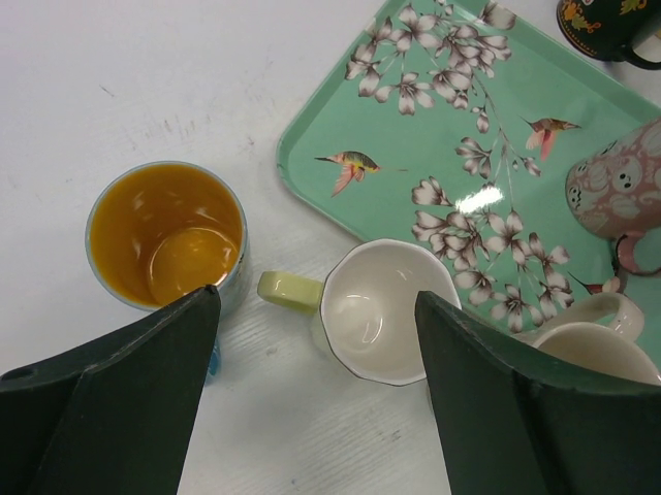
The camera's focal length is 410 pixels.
Swinging the camera right or left would put the green floral tray at 441,136 closer to the centre of view. Which is it?
=> right
Counting objects from the left edge of the photo, would the pink ghost mug at 614,186 be counted before the yellow-green handle at 285,289?
=> no
Which way would a fan aimed from the pink ghost mug at 614,186 at the yellow-green handle at 285,289 push the air, right or left as seen by the camera?
=> left
Suppose the photo is turned upside down. Does the yellow-green handle at 285,289 end up nearer the top than the pink ghost mug at 614,186?
=> yes
With a depth crop keeping only points farther than some threshold, which of the pink ghost mug at 614,186 or the yellow-green handle at 285,289 could be kept while the other is removed?
=> the pink ghost mug
